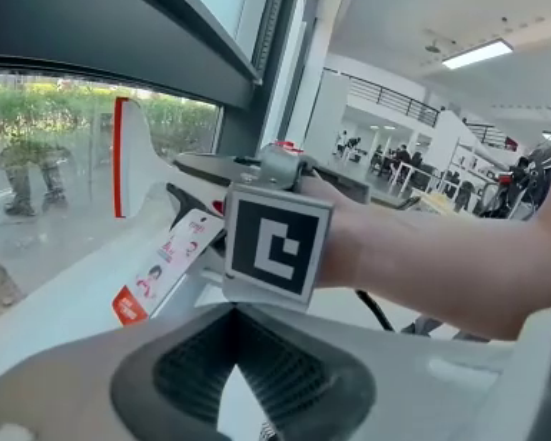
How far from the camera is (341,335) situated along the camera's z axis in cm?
7.9

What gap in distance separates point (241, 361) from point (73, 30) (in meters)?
0.227

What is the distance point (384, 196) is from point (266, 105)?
4.027 m

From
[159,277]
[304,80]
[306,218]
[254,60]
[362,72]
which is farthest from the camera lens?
[362,72]

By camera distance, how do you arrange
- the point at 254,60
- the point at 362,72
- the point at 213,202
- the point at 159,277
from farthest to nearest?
the point at 362,72 > the point at 254,60 > the point at 213,202 > the point at 159,277

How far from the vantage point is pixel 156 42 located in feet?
0.464

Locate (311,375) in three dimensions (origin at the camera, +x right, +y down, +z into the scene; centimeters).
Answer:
(1.4, 5.3, 6.8)

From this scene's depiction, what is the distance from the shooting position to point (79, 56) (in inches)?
3.24

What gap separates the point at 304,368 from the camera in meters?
0.071

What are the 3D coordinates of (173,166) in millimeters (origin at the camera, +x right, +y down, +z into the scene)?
(-105, -55, 201)

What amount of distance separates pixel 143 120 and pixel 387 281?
265 mm

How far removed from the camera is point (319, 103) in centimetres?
288.0

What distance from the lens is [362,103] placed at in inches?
164.03

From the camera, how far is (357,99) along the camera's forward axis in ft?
13.582

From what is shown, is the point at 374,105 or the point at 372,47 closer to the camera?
the point at 372,47

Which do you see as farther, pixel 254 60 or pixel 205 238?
pixel 254 60

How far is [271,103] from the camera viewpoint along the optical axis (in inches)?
21.97

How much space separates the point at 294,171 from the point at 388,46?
414.4 centimetres

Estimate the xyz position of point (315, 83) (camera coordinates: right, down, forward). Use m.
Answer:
(0.648, -1.947, 2.787)

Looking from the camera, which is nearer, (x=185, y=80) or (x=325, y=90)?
(x=185, y=80)

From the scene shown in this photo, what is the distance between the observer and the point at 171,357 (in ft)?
0.201

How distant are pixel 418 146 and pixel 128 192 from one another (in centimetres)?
560.4

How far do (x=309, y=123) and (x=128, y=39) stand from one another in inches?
127.79
